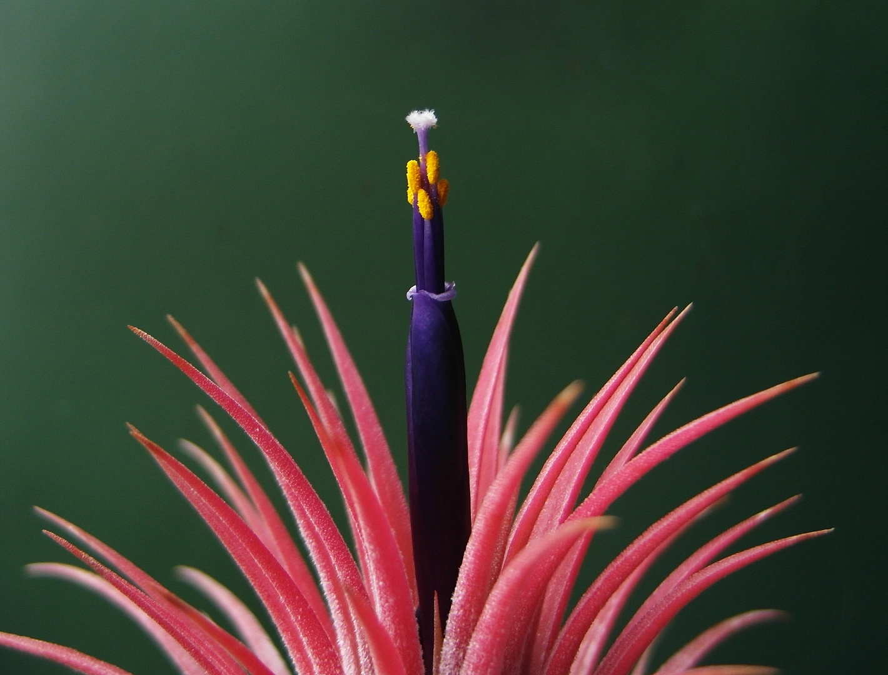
- I want to know how far the spiky pink leaf near (x=355, y=490) is from the camera. (in m) Leave out the unit.
= 0.07
- I want to know how far the pink leaf near (x=298, y=502) is from the camera. (in m) Leave out the unit.
= 0.08
- I want to know how far the purple flower tube is from the camera. (in m) Leave out the unit.
= 0.07
- Now find how far the pink leaf near (x=298, y=502) is from the spiky pink leaf near (x=355, y=490). (in m) Leave out the unit.
= 0.01
